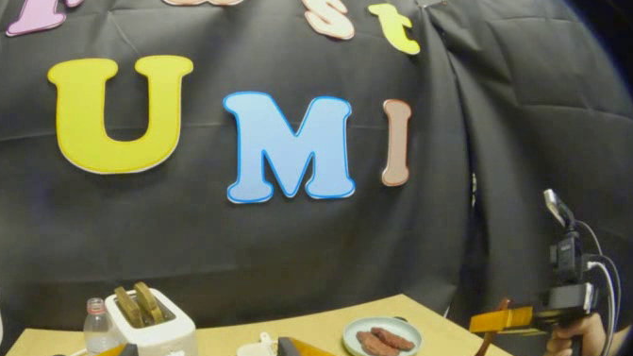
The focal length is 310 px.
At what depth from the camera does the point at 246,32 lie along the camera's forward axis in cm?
74.1

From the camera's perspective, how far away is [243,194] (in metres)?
0.749

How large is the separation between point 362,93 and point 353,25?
0.910 ft

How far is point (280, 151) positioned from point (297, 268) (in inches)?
14.85

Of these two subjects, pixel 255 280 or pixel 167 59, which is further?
pixel 255 280

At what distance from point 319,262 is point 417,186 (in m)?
0.463

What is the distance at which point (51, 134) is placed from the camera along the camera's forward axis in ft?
1.574

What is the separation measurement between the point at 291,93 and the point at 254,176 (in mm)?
279

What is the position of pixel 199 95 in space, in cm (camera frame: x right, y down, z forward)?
(-27.4, -24.1, 68.7)

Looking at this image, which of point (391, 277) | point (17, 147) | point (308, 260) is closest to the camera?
point (17, 147)

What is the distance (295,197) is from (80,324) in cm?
71.6

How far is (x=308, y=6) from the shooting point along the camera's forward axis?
2.730ft

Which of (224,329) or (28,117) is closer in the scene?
(28,117)

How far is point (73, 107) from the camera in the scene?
50.7cm

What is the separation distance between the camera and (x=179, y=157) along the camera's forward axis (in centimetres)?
66.6

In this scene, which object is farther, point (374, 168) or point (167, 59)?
point (374, 168)

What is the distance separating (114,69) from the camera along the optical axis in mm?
561

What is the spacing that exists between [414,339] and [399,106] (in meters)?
0.787

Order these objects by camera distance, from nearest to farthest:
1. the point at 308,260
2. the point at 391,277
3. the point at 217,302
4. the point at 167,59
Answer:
1. the point at 167,59
2. the point at 217,302
3. the point at 308,260
4. the point at 391,277

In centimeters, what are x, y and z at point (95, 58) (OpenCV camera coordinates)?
(-49.4, -36.9, 54.2)

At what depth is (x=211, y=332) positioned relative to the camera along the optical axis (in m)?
0.656

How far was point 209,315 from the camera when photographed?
2.342 ft

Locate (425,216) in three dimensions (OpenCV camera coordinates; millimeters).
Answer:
(416, 141, 1066)
